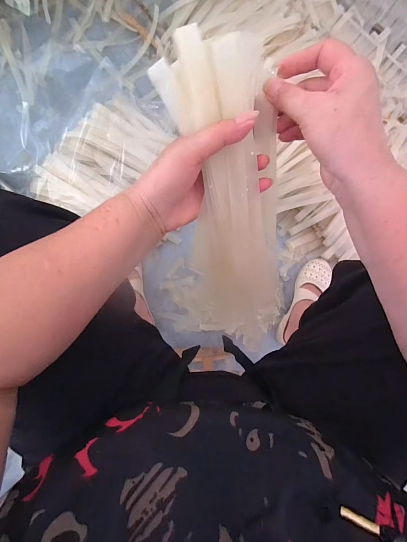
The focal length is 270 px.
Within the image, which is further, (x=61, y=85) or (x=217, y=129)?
(x=61, y=85)

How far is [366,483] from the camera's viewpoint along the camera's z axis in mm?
184

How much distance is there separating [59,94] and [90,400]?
0.791 metres

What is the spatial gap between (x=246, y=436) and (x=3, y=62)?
40.61 inches

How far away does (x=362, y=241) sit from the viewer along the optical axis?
23.2 cm

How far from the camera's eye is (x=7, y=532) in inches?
5.99

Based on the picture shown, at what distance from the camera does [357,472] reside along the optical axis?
194 mm

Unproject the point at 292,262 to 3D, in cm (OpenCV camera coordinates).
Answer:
(24.4, -2.3, 73.6)

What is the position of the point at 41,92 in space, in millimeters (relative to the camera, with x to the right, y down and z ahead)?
(-435, -482, 727)

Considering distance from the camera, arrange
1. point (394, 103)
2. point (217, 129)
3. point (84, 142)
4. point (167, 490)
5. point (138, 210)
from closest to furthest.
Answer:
point (167, 490) < point (217, 129) < point (138, 210) < point (84, 142) < point (394, 103)

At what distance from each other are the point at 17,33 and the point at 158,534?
1.108 meters

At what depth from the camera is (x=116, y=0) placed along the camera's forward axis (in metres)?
0.780

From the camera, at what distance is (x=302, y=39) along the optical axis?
0.721m

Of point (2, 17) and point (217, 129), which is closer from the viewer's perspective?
point (217, 129)

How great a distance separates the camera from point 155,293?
69.8cm

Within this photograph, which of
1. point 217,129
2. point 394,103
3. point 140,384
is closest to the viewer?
point 217,129

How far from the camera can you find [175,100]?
8.64 inches

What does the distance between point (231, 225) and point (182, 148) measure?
8.9cm

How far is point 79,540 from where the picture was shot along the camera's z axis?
0.146 meters

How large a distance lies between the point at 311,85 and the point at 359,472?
12.61 inches

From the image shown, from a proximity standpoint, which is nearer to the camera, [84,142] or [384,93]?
[84,142]

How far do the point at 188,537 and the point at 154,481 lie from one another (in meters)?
0.035

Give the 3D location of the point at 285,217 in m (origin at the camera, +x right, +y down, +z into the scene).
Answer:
(0.225, -0.147, 0.744)
